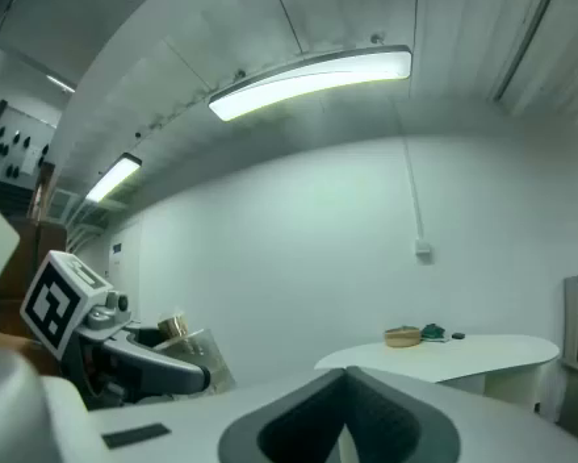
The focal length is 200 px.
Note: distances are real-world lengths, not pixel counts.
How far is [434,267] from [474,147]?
0.98m

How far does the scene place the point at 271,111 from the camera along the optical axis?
1.71 m

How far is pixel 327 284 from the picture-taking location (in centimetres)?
126.9

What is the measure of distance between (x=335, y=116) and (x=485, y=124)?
1227 millimetres

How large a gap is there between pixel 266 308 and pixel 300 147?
51.05 inches

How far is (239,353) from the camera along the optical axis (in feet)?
4.76

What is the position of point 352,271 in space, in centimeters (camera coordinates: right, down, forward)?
(40.9, 25.6, 121.7)

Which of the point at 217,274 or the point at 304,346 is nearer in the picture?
the point at 304,346

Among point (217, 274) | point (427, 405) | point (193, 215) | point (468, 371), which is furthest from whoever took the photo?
point (193, 215)

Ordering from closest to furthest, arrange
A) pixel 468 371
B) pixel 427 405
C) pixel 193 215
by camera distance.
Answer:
pixel 427 405, pixel 468 371, pixel 193 215

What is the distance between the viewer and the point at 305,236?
142.2 centimetres

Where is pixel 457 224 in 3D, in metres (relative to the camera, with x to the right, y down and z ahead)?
(1.059, -0.090, 0.987)

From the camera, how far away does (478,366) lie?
437 mm

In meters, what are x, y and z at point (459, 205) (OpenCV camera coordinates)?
(1.085, -0.217, 1.007)

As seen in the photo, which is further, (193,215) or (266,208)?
(193,215)

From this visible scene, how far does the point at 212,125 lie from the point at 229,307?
64.94 inches

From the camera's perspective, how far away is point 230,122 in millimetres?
1834

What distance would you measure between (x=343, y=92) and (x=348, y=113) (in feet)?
0.58

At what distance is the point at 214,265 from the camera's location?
1.74m

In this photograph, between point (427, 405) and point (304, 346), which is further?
point (304, 346)

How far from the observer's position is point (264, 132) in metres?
1.85

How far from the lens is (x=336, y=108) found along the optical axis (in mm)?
1591

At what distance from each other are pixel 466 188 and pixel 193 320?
97.94 inches
